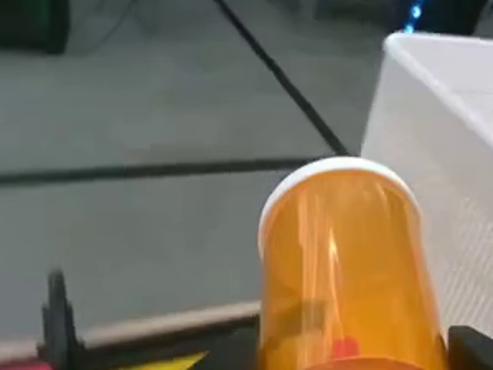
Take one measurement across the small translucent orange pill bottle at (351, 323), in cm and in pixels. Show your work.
Physical size ~ 3.7 cm
Edge pixels: (261, 321), (438, 325)
Size in the image = sqrt((438 - 261)**2 + (325 - 321)**2) = 177 px
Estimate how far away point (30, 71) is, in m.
2.293
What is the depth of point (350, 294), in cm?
10.5
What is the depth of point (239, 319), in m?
0.373
